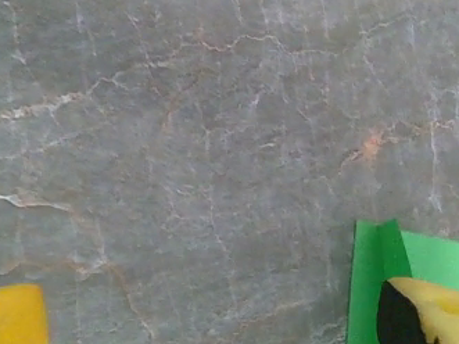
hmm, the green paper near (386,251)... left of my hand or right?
right
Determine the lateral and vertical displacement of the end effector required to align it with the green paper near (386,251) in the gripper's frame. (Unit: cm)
8.7 to the right; 10.9 down
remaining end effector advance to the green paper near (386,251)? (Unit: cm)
14.3
